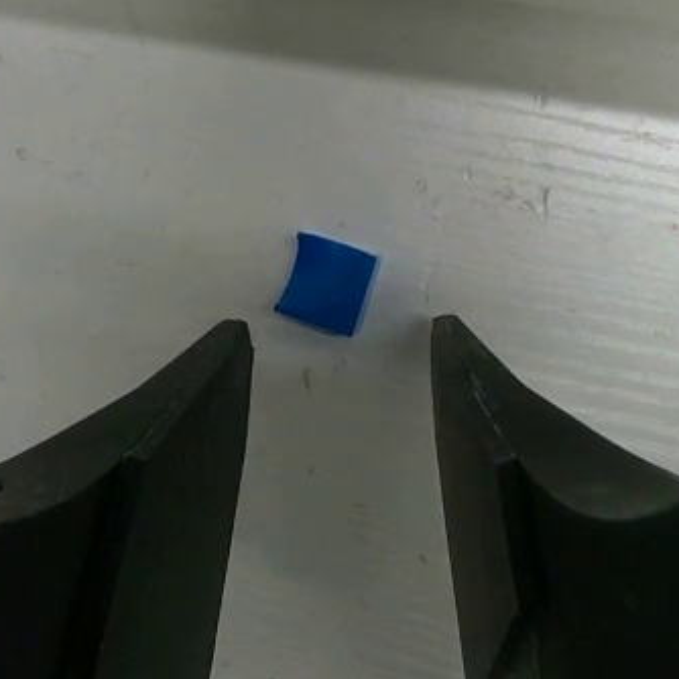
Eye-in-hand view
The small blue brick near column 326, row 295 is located 0.8 cm from the end effector's fingertips.
